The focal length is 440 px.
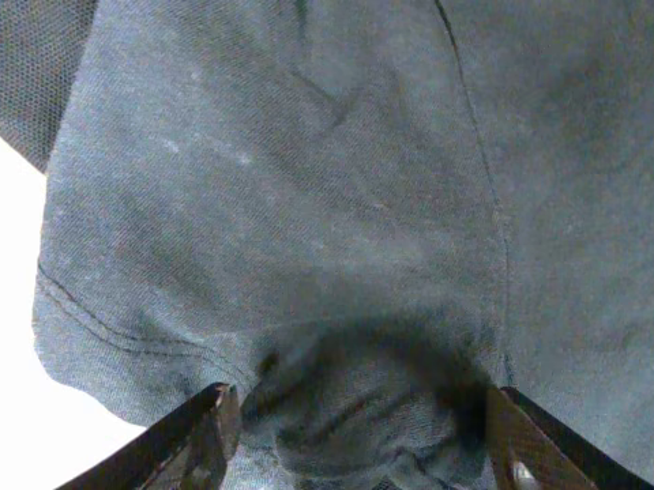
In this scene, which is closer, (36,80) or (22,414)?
(36,80)

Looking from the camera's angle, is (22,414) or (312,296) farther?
(22,414)

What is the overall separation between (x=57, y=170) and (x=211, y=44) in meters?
0.04

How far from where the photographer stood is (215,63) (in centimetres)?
9.0

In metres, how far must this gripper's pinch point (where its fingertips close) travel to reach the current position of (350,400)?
0.008

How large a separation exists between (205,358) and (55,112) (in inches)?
2.56

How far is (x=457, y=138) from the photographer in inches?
4.07

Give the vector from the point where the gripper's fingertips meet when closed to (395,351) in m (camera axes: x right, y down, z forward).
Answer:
(0.009, -0.009, 0.008)

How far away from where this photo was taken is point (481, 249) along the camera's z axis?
107 millimetres

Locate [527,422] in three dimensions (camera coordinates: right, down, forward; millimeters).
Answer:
(34, 30, 72)

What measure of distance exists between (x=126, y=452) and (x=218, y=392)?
2.6cm

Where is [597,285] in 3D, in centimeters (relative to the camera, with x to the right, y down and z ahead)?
(7.5, 1.1, 11.6)

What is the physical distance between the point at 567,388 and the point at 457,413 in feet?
0.13

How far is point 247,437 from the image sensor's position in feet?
0.35

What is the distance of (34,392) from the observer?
0.12 m

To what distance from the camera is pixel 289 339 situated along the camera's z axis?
10.4 centimetres

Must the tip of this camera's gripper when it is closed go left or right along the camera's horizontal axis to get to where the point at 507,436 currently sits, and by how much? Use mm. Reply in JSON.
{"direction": "right", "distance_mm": 27}

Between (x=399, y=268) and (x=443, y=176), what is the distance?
2.4 cm

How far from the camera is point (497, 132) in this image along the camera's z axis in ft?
0.35

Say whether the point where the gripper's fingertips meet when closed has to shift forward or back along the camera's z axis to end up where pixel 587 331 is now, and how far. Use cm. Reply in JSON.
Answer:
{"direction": "forward", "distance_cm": 2.2}

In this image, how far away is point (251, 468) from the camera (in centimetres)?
10.9

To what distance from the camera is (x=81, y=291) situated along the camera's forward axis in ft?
0.33

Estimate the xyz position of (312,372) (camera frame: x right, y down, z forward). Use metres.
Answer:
(-0.003, 0.030, 0.104)

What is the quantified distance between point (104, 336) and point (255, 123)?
0.06 m

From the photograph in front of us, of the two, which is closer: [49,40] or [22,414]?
[49,40]
